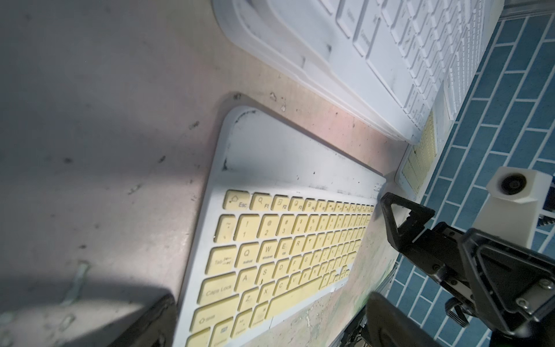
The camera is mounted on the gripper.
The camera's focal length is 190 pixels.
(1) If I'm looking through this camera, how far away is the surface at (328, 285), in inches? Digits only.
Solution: 9.1
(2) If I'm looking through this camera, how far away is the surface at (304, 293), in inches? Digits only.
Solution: 7.5
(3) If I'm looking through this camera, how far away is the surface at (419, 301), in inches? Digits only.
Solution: 26.0
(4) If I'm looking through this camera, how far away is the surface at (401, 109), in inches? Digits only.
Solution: 5.9
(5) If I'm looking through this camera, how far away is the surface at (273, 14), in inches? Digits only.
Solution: 2.3
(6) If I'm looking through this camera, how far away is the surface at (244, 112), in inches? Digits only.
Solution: 3.4
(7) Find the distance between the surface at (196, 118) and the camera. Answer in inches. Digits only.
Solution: 2.9
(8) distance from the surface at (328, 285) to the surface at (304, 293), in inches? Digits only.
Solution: 2.2
